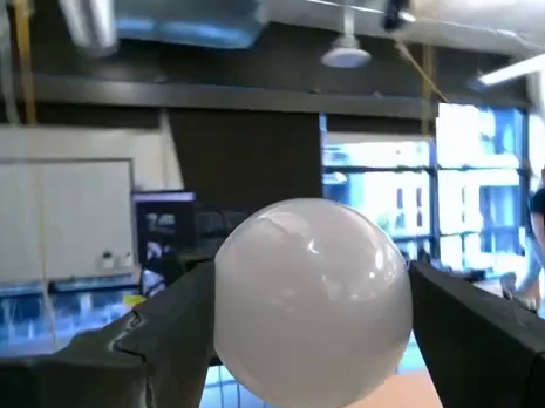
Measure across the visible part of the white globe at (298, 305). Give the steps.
Actual size ≈ 5.0 cm
Endpoints: (216, 305), (410, 305)
Size in pixels = 410 - 216 = 194 px
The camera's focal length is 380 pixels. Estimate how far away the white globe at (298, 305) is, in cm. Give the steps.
Distance = focal length · actual size / size in pixels = 380 · 5.0 / 194 = 9.8 cm
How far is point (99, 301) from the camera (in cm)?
295.9
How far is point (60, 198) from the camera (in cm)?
290.0
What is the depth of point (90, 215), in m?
2.941
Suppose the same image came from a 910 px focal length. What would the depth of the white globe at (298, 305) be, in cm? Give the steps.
Distance = focal length · actual size / size in pixels = 910 · 5.0 / 194 = 23.5 cm
